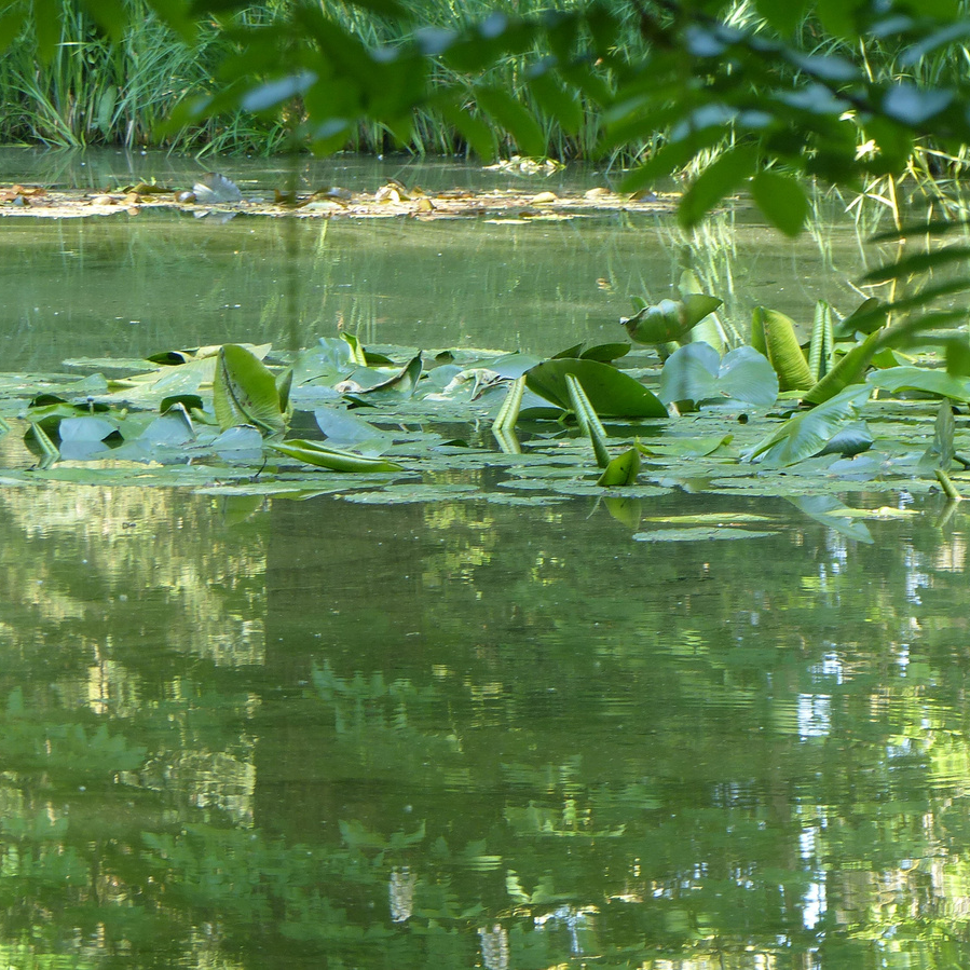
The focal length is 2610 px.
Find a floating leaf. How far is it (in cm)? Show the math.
Pixel: (700, 534)
Endpoints: (632, 537), (776, 532)
Size in the image = √((776 − 632)² + (537 − 532)²) = 144 px
Real size ≈ 27.0 cm
Depth = focal length × real size ÷ size in the image = 2610 × 27.0 ÷ 144 = 489.4 cm
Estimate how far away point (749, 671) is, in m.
4.27
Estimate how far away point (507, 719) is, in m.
4.11
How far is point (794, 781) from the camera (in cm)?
391.4
